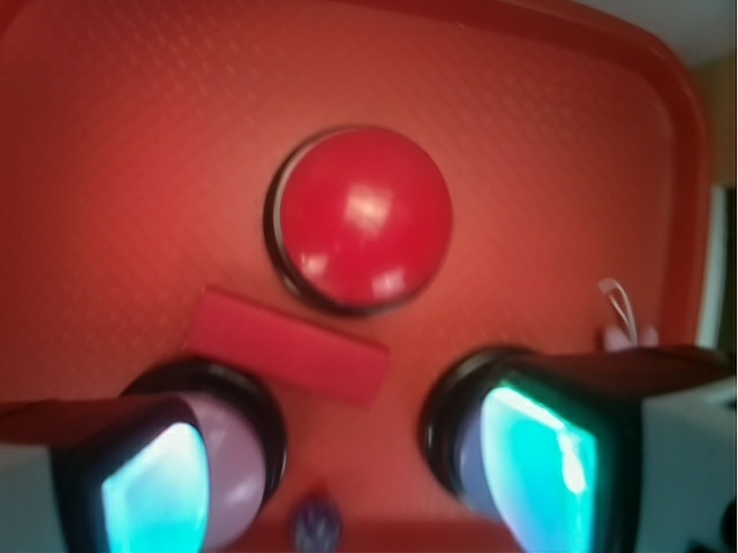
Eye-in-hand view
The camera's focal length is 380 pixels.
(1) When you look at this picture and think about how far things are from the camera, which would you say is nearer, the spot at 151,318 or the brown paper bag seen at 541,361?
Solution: No brown paper bag in view.
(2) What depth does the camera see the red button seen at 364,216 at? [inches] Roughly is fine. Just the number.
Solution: 6
